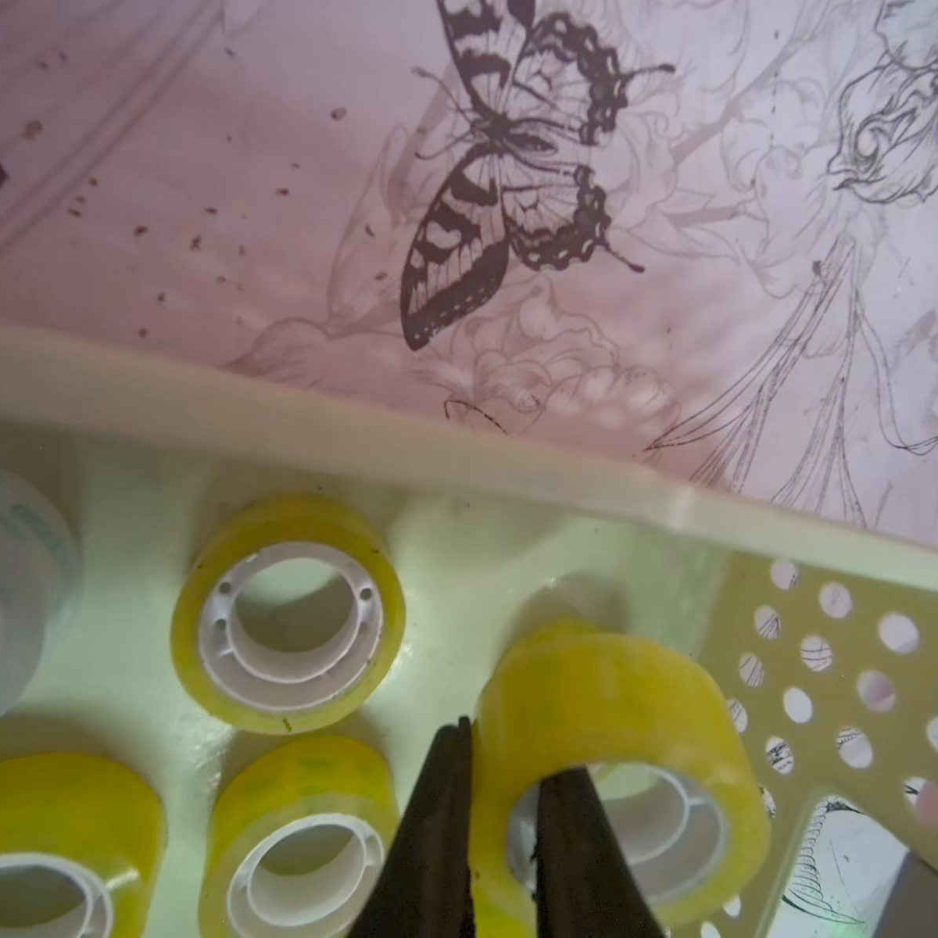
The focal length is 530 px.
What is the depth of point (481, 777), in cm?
7.9
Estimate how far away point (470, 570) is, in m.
0.136
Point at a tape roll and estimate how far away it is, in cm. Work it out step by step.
Location: (274, 692)
Edges: (194, 567), (389, 667)
Span in the image = sqrt((389 - 194)^2 + (667 - 567)^2) = 219 px
Actual span ≈ 4.4 cm
Depth = focal length * actual span / span in the image = 530 * 4.4 / 219 = 10.6 cm
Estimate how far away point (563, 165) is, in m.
0.122
